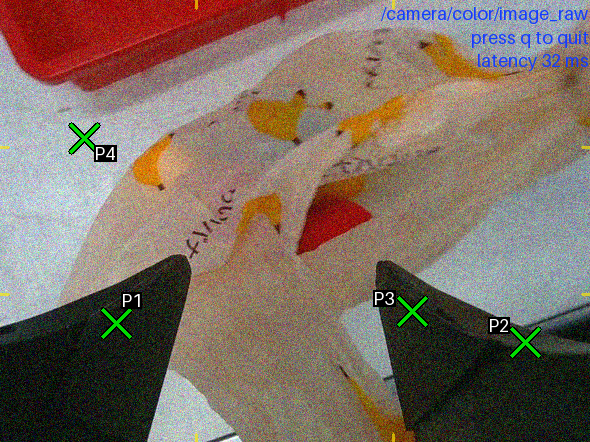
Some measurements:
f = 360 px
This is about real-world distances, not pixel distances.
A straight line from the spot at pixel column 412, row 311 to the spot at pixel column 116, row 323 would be 8 cm long.
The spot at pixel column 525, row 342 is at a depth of 7 cm.
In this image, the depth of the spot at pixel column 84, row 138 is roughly 34 cm.
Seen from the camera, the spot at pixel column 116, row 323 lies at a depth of 10 cm.
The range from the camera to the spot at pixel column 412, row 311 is 11 cm.
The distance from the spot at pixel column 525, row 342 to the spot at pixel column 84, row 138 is 38 cm.
